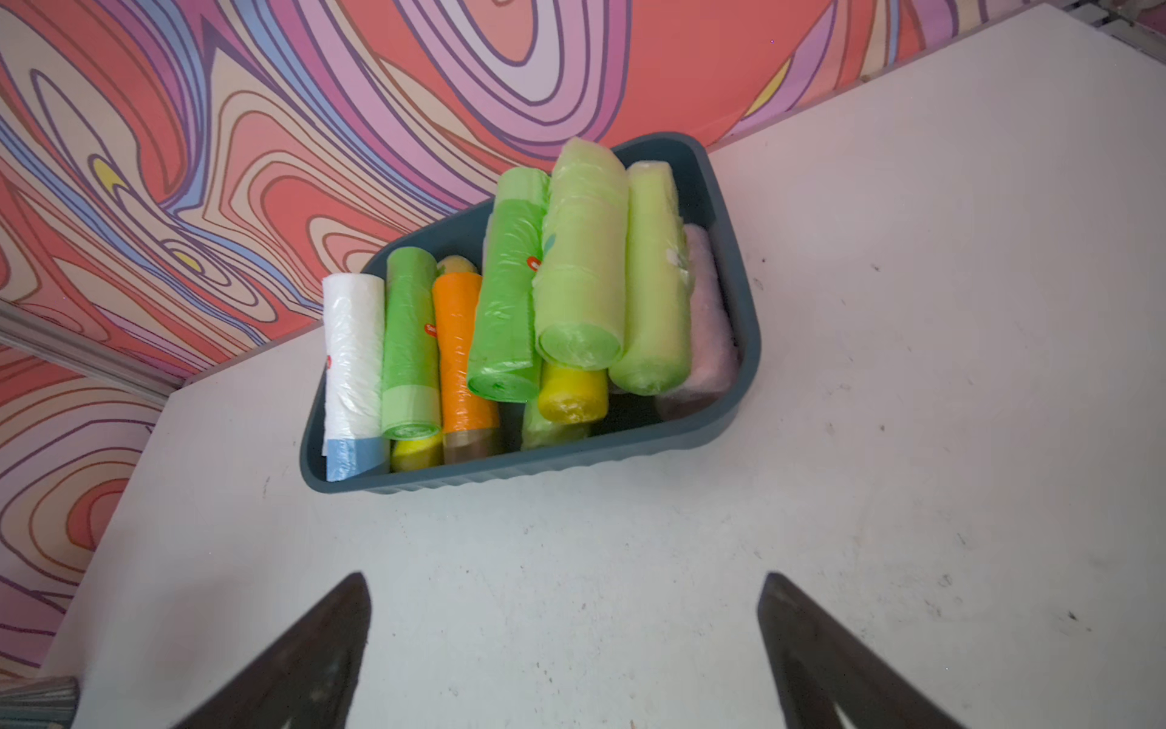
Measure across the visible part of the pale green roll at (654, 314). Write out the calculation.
Real span: about 15.5 cm
Edge pixels: (647, 395), (668, 164)
Span in pixels = sqrt((668 - 647)^2 + (395 - 164)^2) = 232 px
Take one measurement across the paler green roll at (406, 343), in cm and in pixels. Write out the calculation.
Real span: about 4.0 cm
Edge pixels: (384, 343), (436, 343)
Span in pixels = 436 - 384 = 52 px
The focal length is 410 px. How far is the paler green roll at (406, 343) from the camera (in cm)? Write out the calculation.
Depth = focal length * real span / span in pixels = 410 * 4.0 / 52 = 31.5 cm
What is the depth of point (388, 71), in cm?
37.6
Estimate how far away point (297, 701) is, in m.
0.070
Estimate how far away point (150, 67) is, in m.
0.362
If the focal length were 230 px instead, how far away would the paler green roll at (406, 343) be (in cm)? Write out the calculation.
Depth = focal length * real span / span in pixels = 230 * 4.0 / 52 = 17.7 cm
